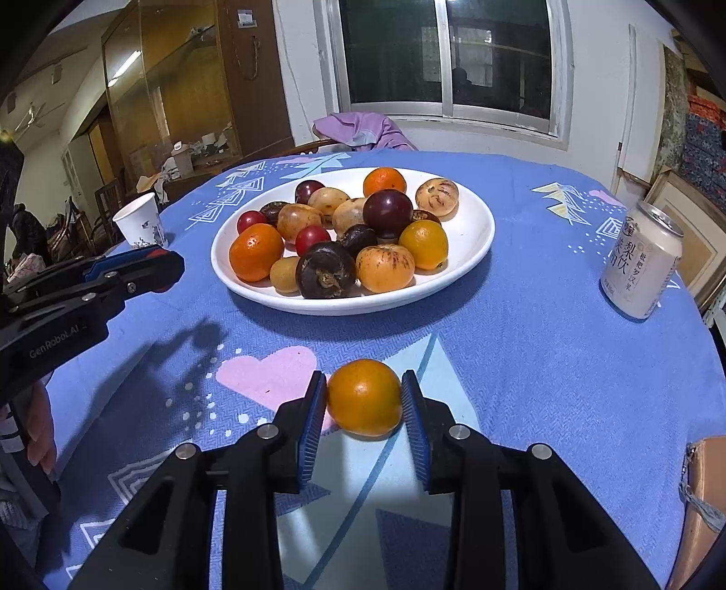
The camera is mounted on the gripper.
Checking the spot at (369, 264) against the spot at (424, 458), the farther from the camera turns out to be the spot at (369, 264).
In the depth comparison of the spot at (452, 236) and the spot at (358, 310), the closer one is the spot at (358, 310).
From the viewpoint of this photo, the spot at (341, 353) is 0.174m away.
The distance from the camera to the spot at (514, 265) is 0.222m.
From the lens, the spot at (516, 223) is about 0.272m away.
